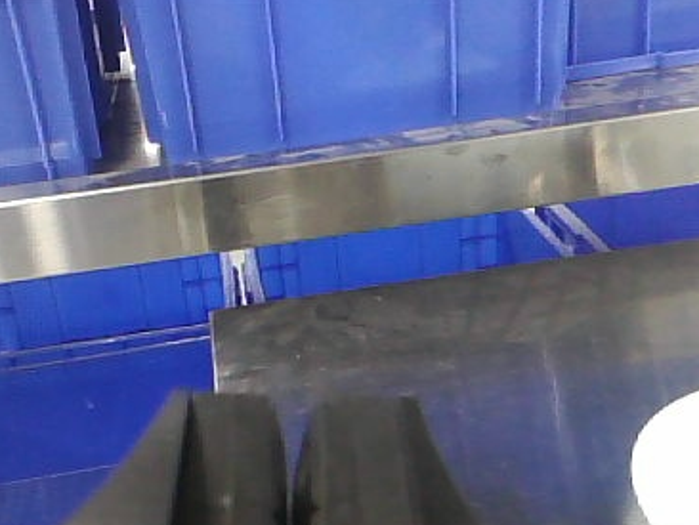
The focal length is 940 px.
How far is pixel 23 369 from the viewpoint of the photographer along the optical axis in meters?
1.106

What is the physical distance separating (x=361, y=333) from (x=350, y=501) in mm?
543

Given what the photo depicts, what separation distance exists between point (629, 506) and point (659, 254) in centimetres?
28.1

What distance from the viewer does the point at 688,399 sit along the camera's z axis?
1.680 feet

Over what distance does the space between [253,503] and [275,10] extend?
23.79 inches

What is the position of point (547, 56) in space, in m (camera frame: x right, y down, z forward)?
(0.145, -0.153, 0.717)

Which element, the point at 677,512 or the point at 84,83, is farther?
the point at 84,83

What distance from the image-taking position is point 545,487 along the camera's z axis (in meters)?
0.483

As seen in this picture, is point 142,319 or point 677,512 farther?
point 142,319

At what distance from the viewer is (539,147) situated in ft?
2.213

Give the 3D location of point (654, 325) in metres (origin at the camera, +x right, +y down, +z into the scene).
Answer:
(0.189, 0.039, 0.616)

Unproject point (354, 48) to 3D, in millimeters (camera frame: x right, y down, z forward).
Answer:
(3, -155, 687)

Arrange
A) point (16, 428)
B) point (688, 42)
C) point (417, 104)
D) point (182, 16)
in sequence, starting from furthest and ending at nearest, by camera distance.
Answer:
point (16, 428)
point (688, 42)
point (417, 104)
point (182, 16)

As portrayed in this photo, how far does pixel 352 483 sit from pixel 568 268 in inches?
24.46

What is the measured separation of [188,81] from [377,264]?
807 millimetres

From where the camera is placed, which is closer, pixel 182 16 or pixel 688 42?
pixel 182 16

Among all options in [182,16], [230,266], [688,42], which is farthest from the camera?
[230,266]

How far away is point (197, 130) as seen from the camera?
0.686 m

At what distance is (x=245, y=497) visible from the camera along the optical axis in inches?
3.87

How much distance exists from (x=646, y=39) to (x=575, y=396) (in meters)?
0.403

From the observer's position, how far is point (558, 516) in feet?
1.520

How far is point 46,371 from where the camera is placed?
3.650 ft

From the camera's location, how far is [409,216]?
678 millimetres
